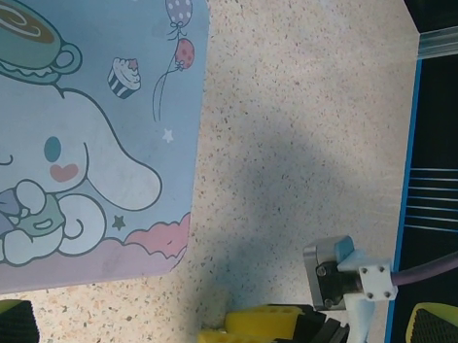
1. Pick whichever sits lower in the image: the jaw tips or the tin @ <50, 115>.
The jaw tips
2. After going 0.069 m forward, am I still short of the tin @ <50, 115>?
No
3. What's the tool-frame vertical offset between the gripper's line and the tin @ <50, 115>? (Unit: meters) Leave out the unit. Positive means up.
0.037
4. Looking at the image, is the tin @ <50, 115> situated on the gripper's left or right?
left
